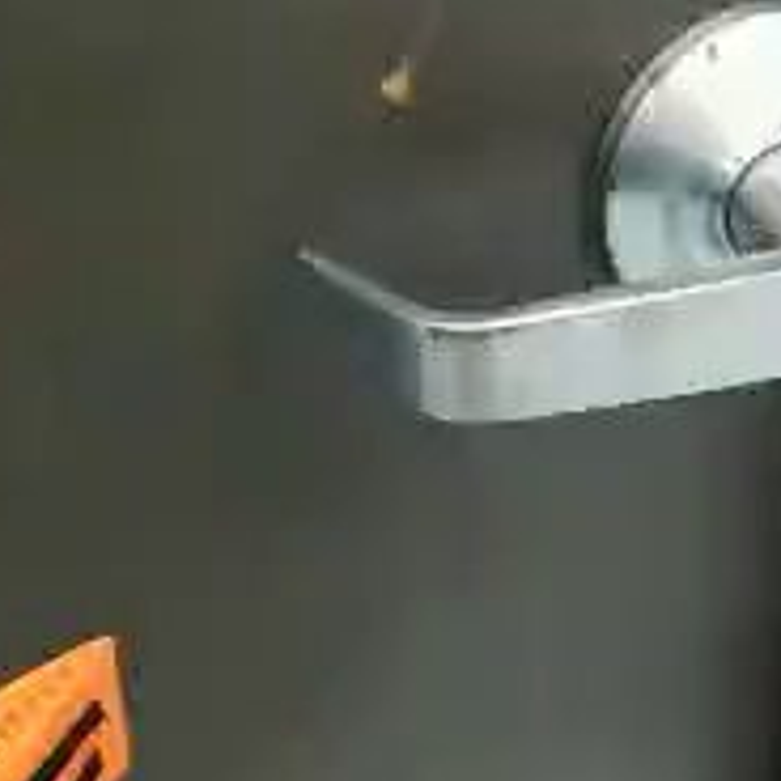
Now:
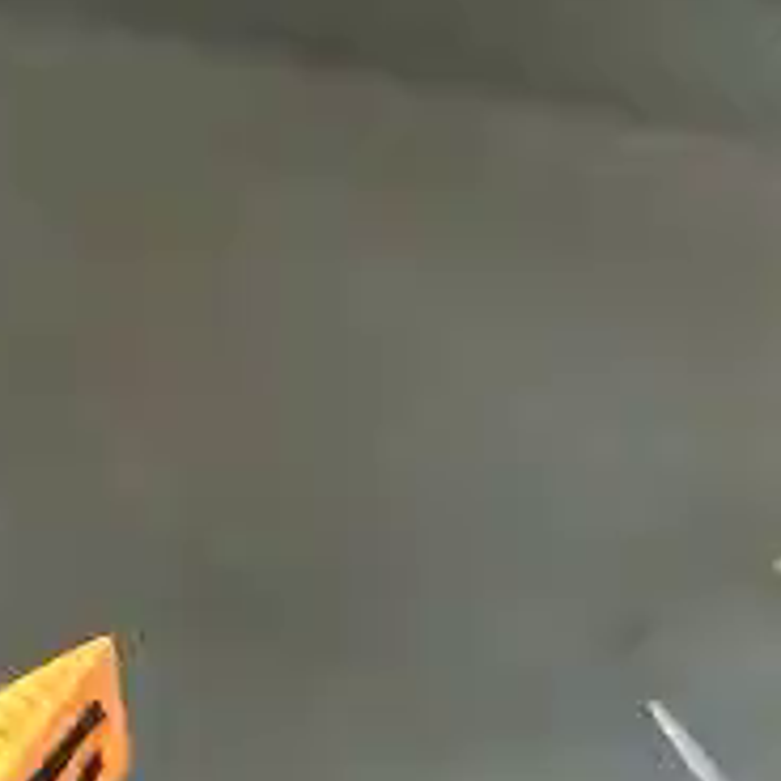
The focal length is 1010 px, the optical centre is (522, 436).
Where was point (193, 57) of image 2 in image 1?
out of view
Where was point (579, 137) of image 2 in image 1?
out of view
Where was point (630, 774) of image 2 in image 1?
[341, 370]
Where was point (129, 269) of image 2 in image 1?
out of view
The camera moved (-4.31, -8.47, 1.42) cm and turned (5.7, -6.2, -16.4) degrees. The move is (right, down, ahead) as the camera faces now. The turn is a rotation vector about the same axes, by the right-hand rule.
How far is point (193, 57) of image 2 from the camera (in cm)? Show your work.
Same point in image 1: out of view, so can't triangulate
Depth: about 16.2 cm
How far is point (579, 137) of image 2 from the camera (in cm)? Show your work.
Same point in image 1: out of view, so can't triangulate
Depth: about 17.1 cm
